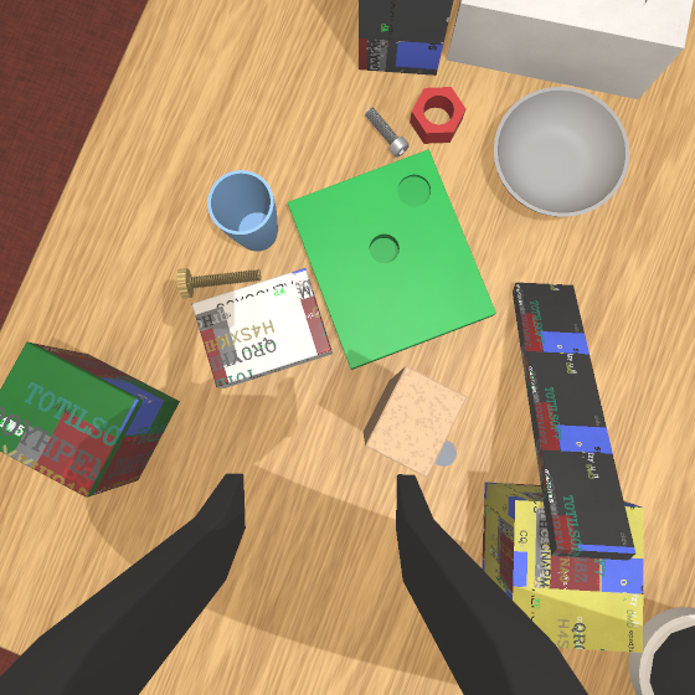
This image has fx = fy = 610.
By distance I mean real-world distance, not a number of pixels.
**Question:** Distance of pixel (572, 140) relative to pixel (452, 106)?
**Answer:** 10.5 cm

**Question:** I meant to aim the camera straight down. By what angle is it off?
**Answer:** 6 degrees

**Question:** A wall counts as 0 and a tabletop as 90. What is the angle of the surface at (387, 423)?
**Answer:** 89 degrees

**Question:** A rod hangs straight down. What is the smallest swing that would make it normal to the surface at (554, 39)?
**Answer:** 90 degrees

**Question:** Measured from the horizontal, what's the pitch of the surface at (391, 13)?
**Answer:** 90 degrees

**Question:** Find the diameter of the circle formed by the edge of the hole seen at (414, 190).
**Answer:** 2.7 cm

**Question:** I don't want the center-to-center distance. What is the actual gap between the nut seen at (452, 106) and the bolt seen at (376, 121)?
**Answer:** 1.3 cm

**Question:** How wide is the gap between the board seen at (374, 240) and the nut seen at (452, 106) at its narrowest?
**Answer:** 1.1 cm

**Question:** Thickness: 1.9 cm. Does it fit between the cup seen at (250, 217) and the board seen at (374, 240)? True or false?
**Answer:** false

